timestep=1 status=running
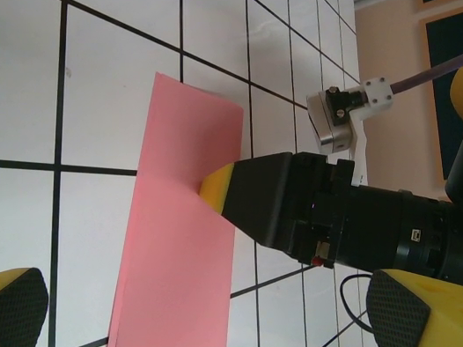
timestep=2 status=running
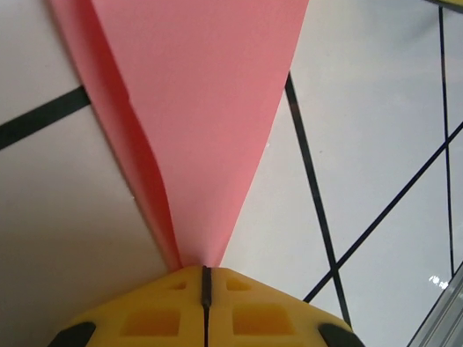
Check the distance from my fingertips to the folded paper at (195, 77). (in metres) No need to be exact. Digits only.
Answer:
0.05
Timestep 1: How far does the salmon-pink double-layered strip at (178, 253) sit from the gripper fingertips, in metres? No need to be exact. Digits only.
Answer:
0.17
